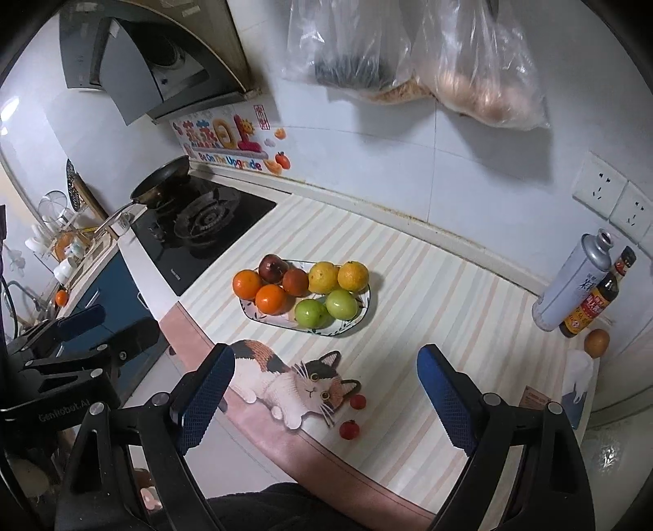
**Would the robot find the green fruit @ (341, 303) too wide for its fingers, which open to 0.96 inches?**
Yes.

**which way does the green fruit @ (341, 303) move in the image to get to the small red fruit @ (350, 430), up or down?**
Down.

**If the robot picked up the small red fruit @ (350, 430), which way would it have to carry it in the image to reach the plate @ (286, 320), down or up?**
Up.

